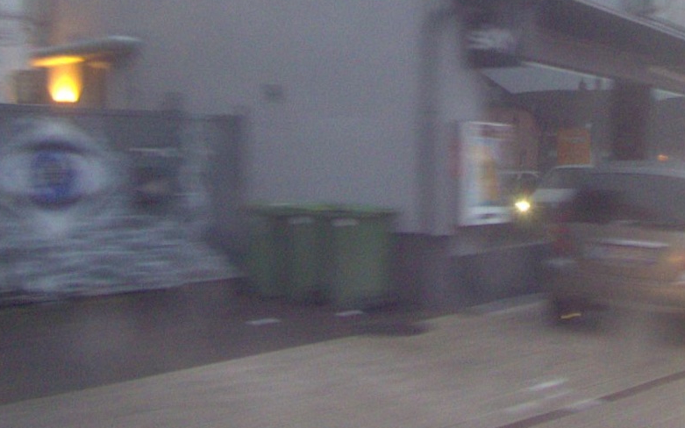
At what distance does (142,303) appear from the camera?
9.44 meters

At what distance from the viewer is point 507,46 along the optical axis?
864 cm

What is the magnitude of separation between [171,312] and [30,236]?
1722mm

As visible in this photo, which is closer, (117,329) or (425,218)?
(117,329)

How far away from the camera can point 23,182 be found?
924cm

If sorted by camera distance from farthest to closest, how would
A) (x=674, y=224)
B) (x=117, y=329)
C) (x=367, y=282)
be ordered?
(x=367, y=282)
(x=117, y=329)
(x=674, y=224)

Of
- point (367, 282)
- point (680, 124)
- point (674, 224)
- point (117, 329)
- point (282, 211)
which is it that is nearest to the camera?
point (674, 224)

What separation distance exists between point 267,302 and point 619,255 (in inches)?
149

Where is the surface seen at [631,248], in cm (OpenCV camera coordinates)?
(257, 30, 763)

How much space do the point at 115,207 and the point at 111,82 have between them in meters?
3.52

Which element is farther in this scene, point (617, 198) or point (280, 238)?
point (280, 238)

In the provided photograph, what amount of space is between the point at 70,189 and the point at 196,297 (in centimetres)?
174

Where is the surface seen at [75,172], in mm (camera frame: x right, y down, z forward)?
(-2866, -439, 9574)

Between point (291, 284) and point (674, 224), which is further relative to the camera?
point (291, 284)

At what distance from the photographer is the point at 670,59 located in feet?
40.9

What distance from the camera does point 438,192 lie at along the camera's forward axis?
898 centimetres

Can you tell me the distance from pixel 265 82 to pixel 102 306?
322 centimetres

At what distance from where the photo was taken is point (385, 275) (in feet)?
29.9

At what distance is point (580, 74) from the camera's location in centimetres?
1232

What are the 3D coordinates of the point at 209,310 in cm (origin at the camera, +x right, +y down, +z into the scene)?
(-135, 95, 901)

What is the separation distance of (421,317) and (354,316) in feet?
2.16

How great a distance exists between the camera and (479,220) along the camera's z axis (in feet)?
28.7

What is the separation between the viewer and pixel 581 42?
11039 millimetres
